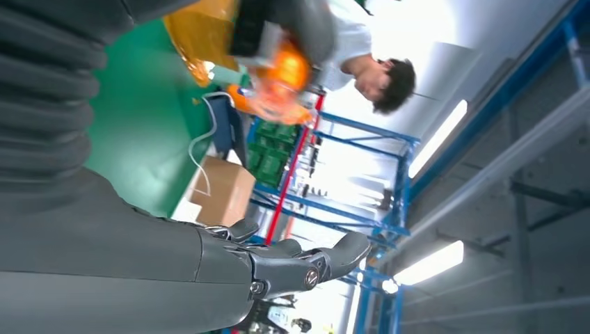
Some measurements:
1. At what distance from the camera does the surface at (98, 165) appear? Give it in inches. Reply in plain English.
Approximately 19.7 in.
